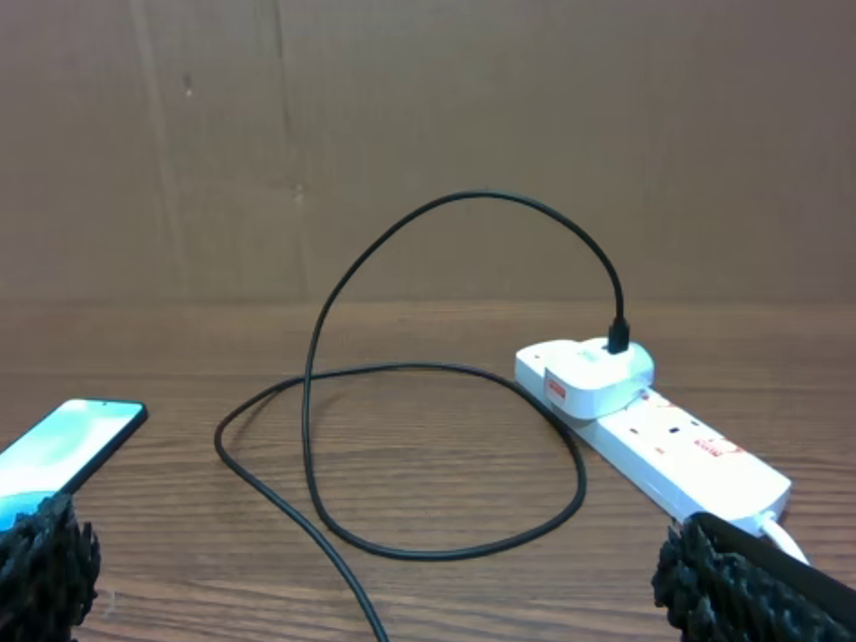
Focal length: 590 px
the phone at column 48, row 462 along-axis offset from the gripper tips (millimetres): 255
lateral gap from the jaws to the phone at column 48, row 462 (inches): 9.4 to the left
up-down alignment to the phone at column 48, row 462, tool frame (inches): 7.2 down
